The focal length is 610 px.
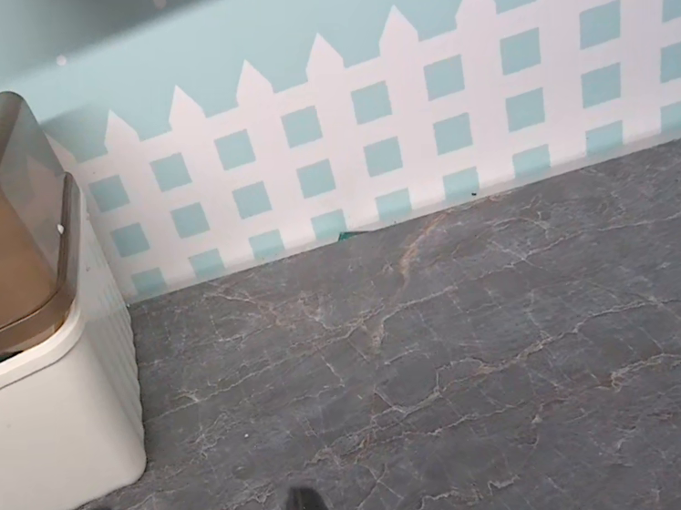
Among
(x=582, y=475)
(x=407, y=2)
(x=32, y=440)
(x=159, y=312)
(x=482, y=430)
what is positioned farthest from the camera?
(x=159, y=312)

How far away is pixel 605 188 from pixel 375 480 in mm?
291

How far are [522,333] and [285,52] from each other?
25.9 centimetres

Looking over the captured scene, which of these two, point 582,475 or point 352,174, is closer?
point 582,475

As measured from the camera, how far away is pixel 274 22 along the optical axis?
477mm

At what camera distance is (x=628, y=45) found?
558 mm

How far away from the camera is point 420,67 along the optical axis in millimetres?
527

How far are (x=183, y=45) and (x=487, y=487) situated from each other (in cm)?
35.3

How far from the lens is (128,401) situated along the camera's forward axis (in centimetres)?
39.9

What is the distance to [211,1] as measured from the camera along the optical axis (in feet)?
1.50

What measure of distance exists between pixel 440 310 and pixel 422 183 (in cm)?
15.5

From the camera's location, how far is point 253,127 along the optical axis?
0.52 meters

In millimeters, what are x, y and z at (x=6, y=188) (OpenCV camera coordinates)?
(-172, -32, 285)

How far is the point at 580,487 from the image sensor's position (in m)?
0.36

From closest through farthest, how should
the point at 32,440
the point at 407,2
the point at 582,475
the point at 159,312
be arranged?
the point at 32,440, the point at 582,475, the point at 407,2, the point at 159,312

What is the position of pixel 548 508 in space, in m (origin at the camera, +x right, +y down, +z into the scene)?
(0.098, 0.118, 0.355)

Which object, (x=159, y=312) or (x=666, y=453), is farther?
(x=159, y=312)

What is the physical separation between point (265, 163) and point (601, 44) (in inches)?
11.19

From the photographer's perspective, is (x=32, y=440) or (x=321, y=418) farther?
(x=321, y=418)

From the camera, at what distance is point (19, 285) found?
29.1 centimetres

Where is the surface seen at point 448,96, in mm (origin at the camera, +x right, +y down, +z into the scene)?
(84, -127, 547)

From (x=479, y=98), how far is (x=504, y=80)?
0.02 meters

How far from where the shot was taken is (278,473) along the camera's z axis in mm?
391
